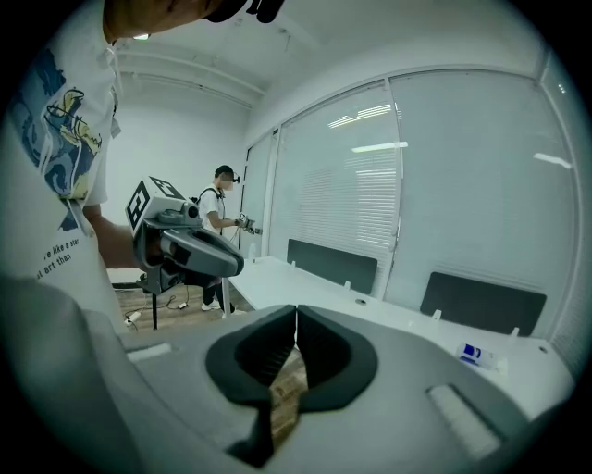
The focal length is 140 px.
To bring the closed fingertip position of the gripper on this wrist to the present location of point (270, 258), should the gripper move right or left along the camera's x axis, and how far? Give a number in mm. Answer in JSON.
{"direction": "left", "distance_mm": 250}

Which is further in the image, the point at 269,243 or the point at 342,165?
the point at 269,243

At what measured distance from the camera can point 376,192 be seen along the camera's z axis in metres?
0.766

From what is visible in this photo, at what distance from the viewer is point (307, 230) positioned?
1145 mm

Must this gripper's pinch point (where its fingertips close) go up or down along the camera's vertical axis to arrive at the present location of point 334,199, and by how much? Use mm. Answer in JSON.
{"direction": "up", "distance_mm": 311}

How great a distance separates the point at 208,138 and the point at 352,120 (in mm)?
2306

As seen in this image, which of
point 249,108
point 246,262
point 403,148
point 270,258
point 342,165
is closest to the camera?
point 403,148

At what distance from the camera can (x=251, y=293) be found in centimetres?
68.9

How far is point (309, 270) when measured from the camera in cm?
107.5

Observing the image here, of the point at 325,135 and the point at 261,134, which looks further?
the point at 261,134

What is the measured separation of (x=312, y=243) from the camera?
1.066 meters

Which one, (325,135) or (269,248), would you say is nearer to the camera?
(325,135)

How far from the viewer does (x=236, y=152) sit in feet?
7.102

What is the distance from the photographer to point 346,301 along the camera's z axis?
708 millimetres

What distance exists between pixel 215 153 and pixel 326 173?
2.071 meters

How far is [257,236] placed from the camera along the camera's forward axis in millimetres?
1732

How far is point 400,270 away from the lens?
2.167 ft

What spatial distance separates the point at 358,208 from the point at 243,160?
2133 mm

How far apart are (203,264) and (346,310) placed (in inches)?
27.35

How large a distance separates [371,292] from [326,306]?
1.054ft

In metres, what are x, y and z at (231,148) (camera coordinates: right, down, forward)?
(-1.147, -1.531, 2.110)

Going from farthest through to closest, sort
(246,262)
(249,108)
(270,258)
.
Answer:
(249,108) > (270,258) > (246,262)

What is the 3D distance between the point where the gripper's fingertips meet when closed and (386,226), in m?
0.817

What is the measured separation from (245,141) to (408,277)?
9.632ft

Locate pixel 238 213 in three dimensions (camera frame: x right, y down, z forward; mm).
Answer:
(-939, -350, 2136)

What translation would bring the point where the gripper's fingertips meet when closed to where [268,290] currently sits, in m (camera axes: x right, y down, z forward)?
(-0.152, 0.261, 0.649)

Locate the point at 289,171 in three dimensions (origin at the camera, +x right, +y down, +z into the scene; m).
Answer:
(-0.066, -0.632, 1.319)
